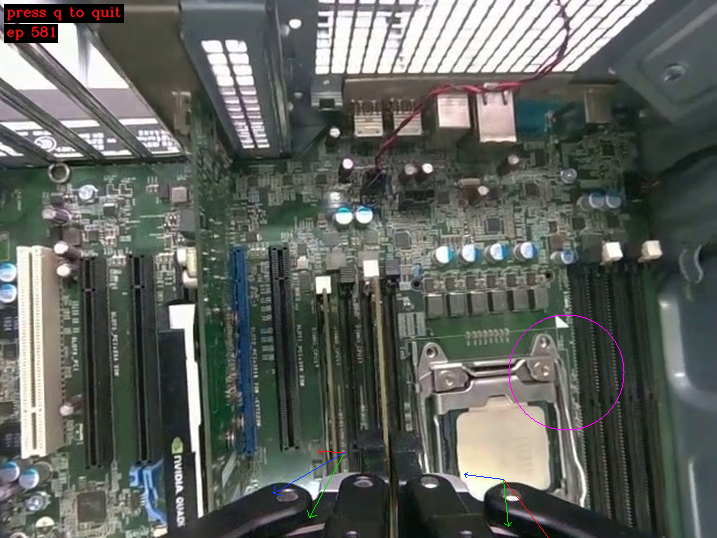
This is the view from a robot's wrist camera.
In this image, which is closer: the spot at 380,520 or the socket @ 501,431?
spot at 380,520
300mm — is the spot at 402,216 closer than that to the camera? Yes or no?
yes
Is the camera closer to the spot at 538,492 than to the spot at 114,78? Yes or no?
yes
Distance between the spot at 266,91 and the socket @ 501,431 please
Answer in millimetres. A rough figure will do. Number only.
174
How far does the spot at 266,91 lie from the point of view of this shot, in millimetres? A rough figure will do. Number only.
152
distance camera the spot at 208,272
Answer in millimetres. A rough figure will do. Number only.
146
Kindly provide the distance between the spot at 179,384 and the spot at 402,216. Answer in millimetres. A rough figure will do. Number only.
127
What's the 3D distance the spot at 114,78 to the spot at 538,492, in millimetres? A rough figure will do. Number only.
165
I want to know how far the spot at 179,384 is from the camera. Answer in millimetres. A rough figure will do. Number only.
137
